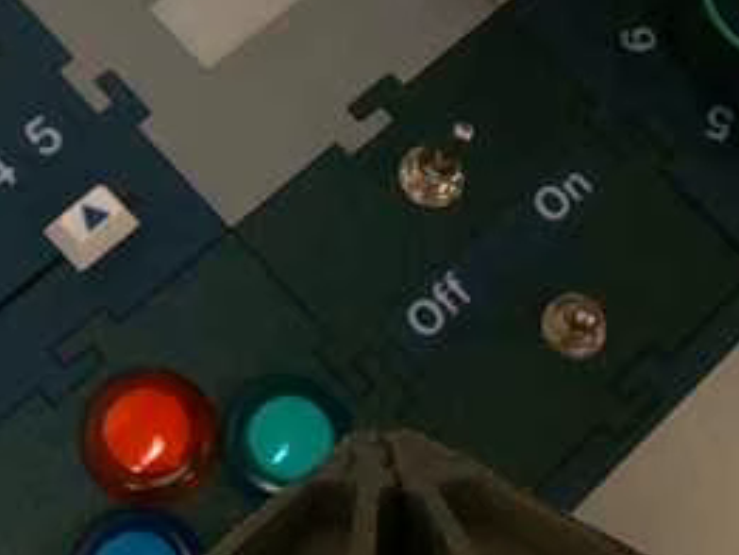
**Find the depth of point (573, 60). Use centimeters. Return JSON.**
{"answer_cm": 34.1}

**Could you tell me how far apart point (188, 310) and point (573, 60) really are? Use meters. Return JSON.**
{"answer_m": 0.127}

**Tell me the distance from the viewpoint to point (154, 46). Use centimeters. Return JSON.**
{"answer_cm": 32.3}

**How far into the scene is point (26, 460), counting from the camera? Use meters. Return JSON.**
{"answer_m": 0.289}

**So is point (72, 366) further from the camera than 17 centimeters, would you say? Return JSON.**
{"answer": true}

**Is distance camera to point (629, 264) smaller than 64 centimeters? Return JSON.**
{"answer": true}

